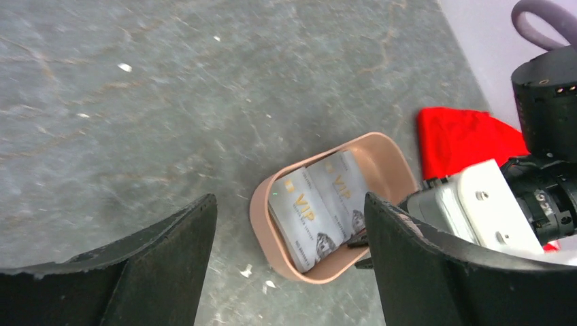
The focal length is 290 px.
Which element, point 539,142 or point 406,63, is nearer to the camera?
point 539,142

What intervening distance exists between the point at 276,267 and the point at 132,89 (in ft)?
0.640

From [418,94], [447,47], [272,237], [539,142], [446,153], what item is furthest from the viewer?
[447,47]

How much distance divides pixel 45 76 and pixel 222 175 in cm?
15.1

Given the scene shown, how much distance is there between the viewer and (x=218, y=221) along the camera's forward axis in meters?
0.252

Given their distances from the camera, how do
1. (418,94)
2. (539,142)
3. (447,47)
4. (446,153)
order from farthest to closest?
(447,47) → (418,94) → (446,153) → (539,142)

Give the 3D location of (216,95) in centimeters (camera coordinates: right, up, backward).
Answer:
(-7.5, 6.7, -28.7)

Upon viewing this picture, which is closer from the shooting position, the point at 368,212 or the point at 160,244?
the point at 160,244

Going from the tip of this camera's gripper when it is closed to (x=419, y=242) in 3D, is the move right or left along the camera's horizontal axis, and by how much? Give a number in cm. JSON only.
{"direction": "right", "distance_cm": 3.8}

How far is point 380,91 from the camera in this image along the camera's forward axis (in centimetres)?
42.3

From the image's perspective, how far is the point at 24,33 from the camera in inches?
8.63

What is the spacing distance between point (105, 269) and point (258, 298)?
0.694ft

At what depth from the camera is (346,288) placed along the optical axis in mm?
297

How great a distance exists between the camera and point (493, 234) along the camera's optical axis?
0.427 feet

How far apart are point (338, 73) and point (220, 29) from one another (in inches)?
6.21

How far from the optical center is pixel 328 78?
37.5 centimetres

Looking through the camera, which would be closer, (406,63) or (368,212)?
(368,212)

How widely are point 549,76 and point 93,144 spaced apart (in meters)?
0.304

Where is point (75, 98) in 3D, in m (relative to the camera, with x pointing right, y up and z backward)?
(-0.167, 0.050, -0.224)

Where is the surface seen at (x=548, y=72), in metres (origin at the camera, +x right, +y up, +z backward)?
(0.147, 0.053, -0.168)

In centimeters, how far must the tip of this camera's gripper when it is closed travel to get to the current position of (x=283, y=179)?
13.1

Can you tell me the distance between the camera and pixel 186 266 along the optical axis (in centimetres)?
10.4

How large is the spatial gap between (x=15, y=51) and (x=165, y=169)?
133mm

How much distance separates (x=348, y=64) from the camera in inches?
15.84

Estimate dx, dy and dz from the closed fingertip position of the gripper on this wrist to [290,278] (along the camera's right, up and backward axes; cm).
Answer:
(0.0, -7.8, -9.9)

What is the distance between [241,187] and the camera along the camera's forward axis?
10.73 inches

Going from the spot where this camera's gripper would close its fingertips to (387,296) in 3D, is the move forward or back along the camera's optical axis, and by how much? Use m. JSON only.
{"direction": "back", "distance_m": 0.037}
